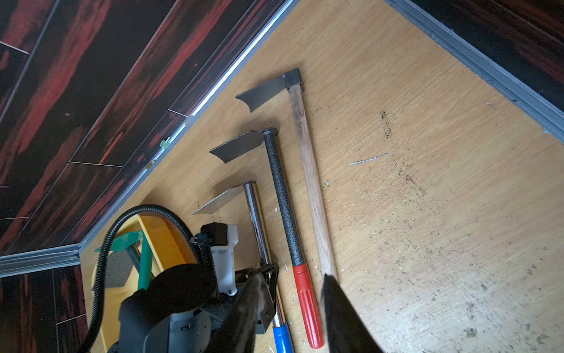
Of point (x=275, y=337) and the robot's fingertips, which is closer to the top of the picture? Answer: the robot's fingertips
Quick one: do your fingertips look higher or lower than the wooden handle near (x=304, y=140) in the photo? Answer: lower
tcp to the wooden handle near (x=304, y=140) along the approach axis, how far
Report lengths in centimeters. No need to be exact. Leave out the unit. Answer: 27
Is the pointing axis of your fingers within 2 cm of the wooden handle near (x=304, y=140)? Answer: no
